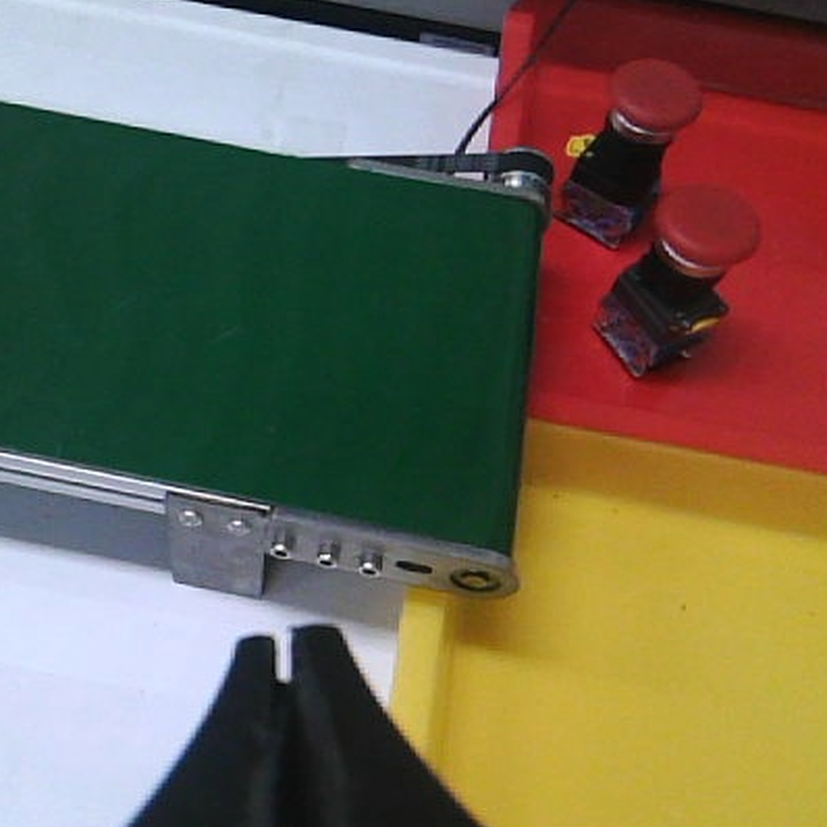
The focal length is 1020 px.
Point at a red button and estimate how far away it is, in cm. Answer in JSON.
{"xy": [653, 92], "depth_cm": 41.3}
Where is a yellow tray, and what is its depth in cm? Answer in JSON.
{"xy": [699, 717], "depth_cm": 36.2}
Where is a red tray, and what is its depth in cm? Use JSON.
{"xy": [823, 375], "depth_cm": 44.1}
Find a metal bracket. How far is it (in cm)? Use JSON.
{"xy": [215, 535], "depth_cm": 33.5}
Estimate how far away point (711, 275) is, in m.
0.38
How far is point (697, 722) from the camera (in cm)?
36.1
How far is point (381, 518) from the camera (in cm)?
32.0
